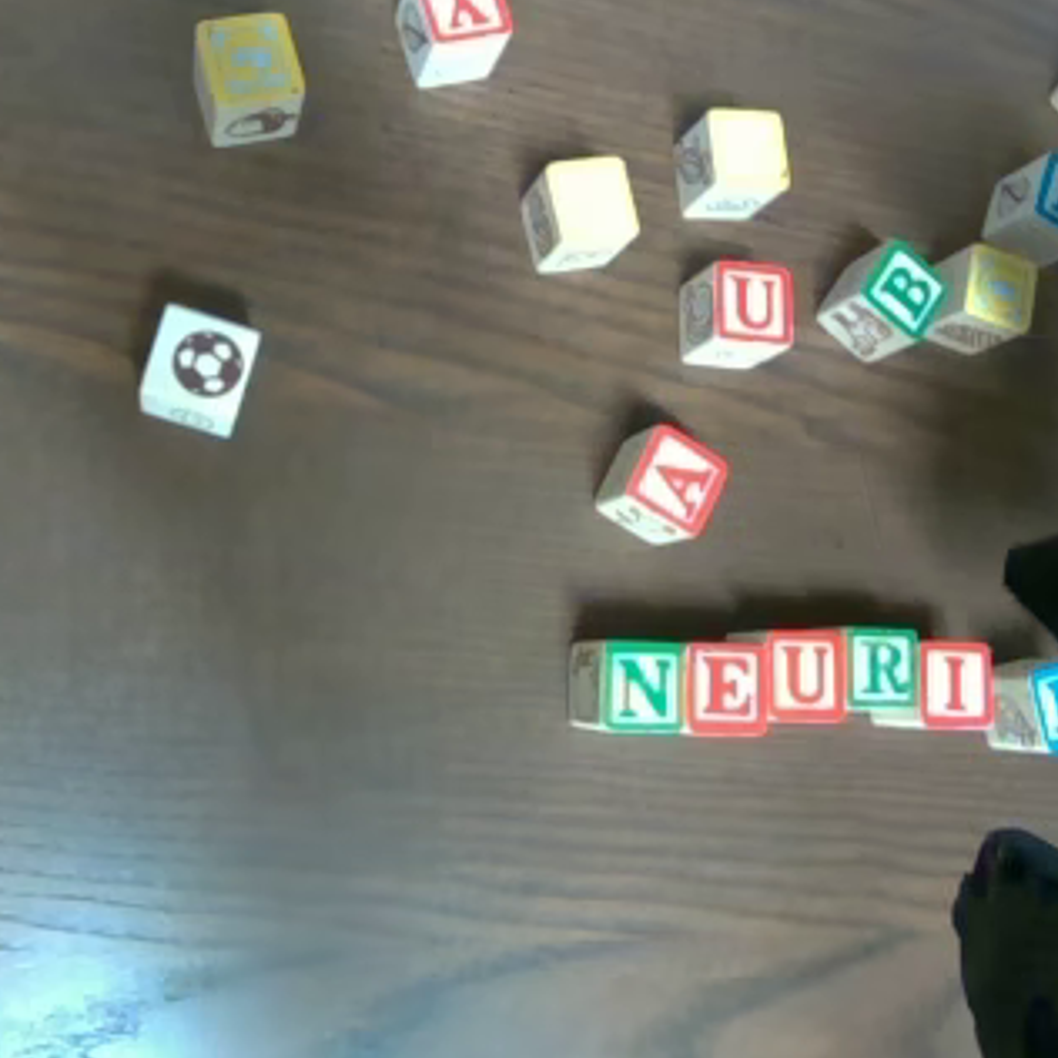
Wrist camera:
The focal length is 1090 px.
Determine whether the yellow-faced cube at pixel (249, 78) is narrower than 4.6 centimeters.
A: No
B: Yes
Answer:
B: Yes
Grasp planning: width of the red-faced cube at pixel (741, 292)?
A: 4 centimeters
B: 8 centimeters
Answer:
A: 4 centimeters
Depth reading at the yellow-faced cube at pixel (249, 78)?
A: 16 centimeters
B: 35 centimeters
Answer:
B: 35 centimeters
